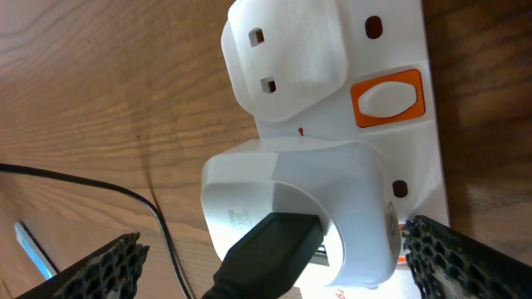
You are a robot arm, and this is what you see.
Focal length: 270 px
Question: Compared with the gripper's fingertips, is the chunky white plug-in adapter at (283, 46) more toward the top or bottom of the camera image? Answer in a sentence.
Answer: The chunky white plug-in adapter at (283, 46) is closer to the top edge than the gripper's fingertips.

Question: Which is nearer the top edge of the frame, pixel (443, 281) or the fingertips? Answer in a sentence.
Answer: The fingertips are closer to the top edge than pixel (443, 281).

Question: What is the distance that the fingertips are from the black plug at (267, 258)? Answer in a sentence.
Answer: The black plug at (267, 258) is 3.9 centimeters away.

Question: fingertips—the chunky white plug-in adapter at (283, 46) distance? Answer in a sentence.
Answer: The chunky white plug-in adapter at (283, 46) is 7.1 centimeters away.

